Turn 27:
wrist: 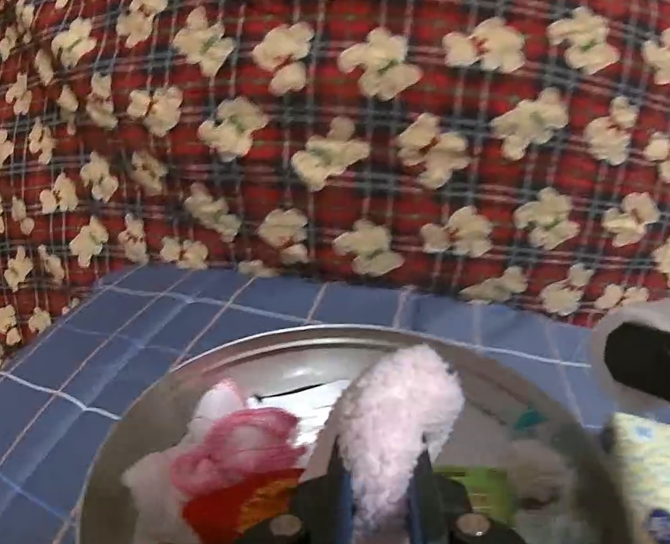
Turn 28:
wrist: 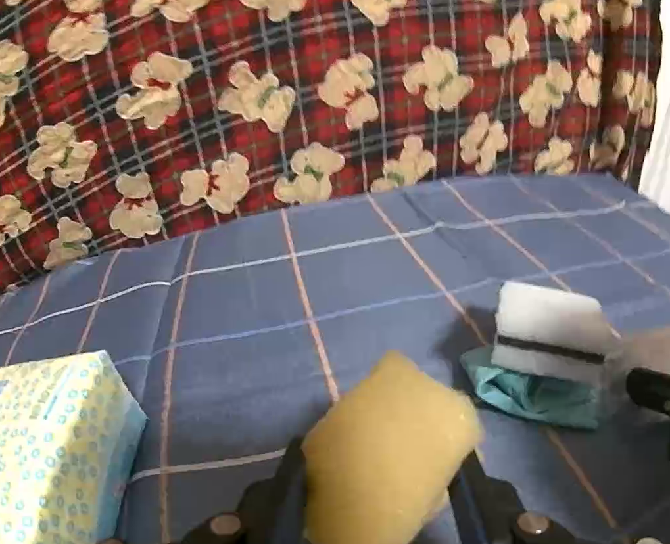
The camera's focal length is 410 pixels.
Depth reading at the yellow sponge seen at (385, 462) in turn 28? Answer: The yellow sponge seen at (385, 462) in turn 28 appears at a camera distance of 9.4 centimetres.
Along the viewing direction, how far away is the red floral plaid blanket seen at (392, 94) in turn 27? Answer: The range from the camera to the red floral plaid blanket seen at (392, 94) in turn 27 is 36.4 centimetres.
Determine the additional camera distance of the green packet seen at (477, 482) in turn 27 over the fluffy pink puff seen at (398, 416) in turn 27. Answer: The distance from the camera to the green packet seen at (477, 482) in turn 27 exceeds that to the fluffy pink puff seen at (398, 416) in turn 27 by 8.7 centimetres.
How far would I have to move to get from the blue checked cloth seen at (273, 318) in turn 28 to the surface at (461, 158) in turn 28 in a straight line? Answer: The distance from the blue checked cloth seen at (273, 318) in turn 28 to the surface at (461, 158) in turn 28 is 30.9 centimetres.
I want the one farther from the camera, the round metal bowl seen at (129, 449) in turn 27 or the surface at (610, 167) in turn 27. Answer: Ranking the round metal bowl seen at (129, 449) in turn 27 and the surface at (610, 167) in turn 27 by depth, the farther comes out as the surface at (610, 167) in turn 27.
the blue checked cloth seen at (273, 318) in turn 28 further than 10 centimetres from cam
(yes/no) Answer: yes
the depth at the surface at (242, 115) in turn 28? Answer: The distance between the lens and the surface at (242, 115) in turn 28 is 36.9 centimetres.
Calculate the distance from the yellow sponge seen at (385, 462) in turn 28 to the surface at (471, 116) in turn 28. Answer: The yellow sponge seen at (385, 462) in turn 28 and the surface at (471, 116) in turn 28 are 41.6 centimetres apart.
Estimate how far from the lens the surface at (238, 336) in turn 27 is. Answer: From where the picture was taken, the surface at (238, 336) in turn 27 is about 37.2 centimetres away.
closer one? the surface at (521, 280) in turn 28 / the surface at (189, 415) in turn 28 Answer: In the depth comparison of the surface at (521, 280) in turn 28 and the surface at (189, 415) in turn 28, the closer one is the surface at (189, 415) in turn 28.
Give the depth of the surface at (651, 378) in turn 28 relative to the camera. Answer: The estimated depth of the surface at (651, 378) in turn 28 from the camera is 14.0 centimetres.
